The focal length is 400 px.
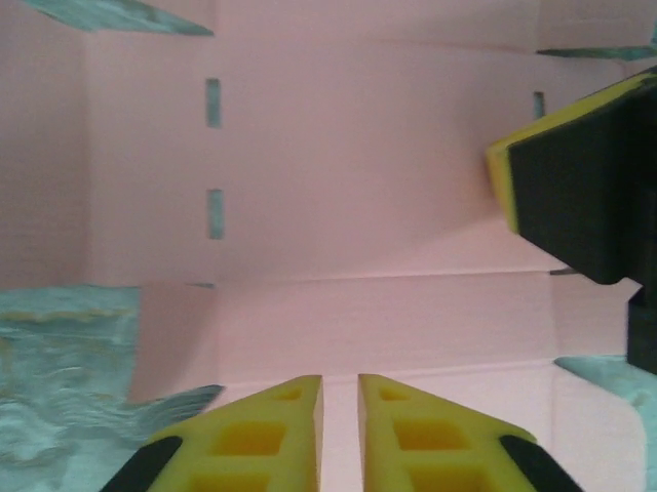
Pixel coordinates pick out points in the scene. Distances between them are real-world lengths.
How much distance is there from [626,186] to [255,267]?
129 millimetres

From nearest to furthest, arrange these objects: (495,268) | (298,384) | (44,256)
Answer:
1. (298,384)
2. (44,256)
3. (495,268)

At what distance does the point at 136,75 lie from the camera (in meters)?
0.158

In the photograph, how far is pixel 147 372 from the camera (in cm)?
15.7

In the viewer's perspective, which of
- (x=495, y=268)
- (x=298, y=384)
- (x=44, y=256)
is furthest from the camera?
(x=495, y=268)

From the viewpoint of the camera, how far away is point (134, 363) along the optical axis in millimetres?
156

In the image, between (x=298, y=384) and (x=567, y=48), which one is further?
(x=567, y=48)

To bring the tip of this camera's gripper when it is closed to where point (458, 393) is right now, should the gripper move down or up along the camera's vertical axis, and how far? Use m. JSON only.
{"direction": "down", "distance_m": 0.030}

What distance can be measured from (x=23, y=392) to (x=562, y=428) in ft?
0.745

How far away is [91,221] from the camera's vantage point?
0.508ft

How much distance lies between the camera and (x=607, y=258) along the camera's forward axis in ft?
0.411

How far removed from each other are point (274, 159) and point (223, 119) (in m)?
0.026

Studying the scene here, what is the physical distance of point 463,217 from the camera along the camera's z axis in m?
0.179

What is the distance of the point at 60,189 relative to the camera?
0.153 meters

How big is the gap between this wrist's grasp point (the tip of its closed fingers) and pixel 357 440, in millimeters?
91

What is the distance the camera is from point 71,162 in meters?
0.154

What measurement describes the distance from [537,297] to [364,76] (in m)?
0.126

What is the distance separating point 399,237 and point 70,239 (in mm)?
131

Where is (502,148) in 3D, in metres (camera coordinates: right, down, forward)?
(0.061, -0.035, 0.144)

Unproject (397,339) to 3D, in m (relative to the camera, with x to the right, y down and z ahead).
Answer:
(0.028, 0.040, 0.173)

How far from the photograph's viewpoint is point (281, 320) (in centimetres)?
16.6

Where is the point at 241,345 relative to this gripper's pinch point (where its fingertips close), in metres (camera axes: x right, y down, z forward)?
(-0.038, 0.005, 0.070)

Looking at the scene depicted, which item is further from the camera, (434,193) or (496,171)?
(434,193)

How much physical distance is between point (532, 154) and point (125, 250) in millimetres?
151

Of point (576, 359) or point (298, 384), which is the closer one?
point (298, 384)

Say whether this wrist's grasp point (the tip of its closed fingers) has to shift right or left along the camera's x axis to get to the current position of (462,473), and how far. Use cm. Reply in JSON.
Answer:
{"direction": "right", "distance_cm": 1.7}

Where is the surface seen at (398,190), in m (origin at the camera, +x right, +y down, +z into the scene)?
(0.028, -0.024, 0.174)
